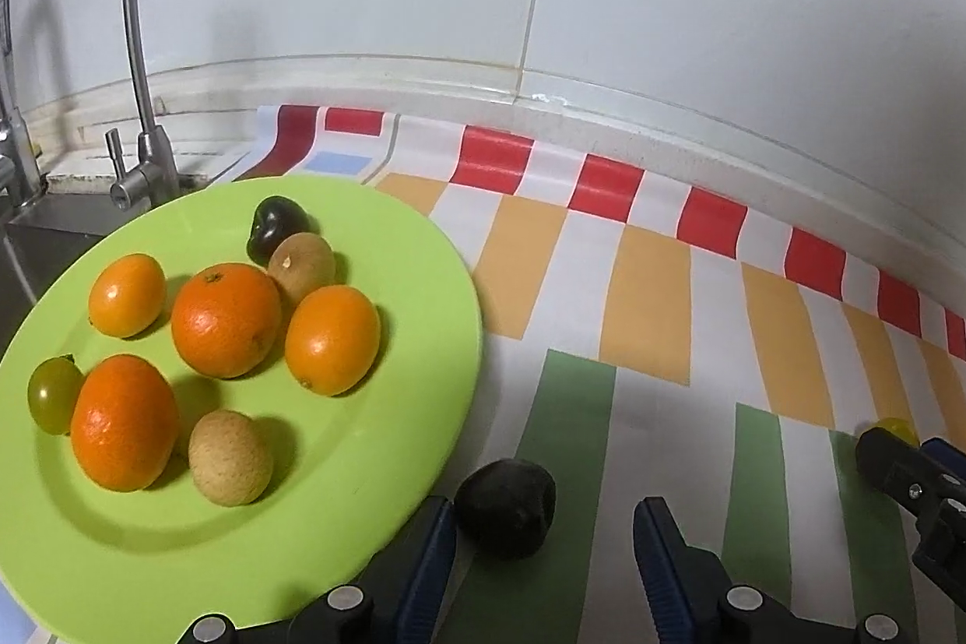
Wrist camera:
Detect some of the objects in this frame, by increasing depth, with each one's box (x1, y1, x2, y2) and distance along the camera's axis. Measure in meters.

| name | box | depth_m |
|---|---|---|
| brown round fruit | [188, 410, 273, 507] | 0.104 |
| black round fruit | [455, 459, 556, 560] | 0.113 |
| orange fruit | [170, 263, 282, 378] | 0.124 |
| orange fruit | [285, 285, 381, 396] | 0.131 |
| brown round fruit | [267, 232, 335, 305] | 0.155 |
| black round fruit | [246, 195, 311, 266] | 0.163 |

